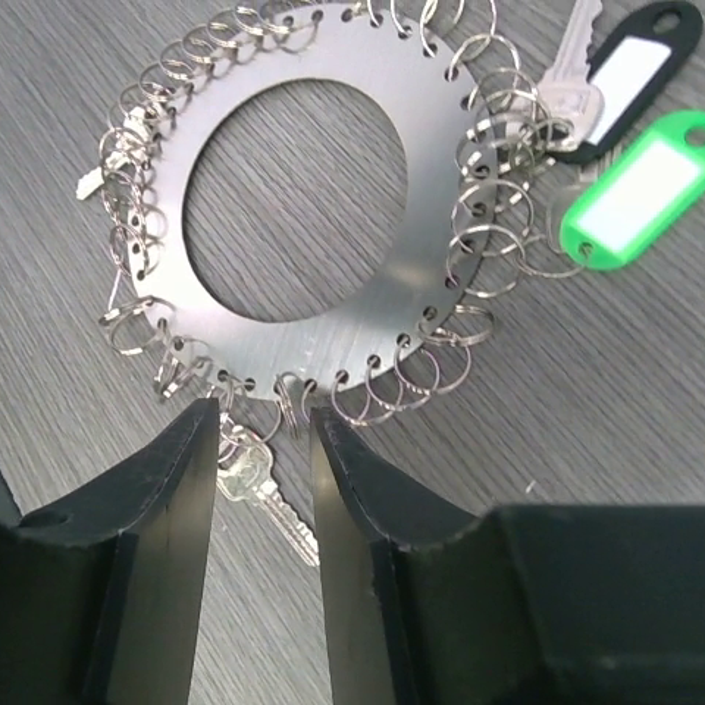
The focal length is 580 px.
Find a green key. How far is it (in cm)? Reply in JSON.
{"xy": [682, 154], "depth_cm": 14.9}
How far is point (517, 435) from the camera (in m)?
0.164
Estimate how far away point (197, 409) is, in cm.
14.1
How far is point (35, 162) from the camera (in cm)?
26.1
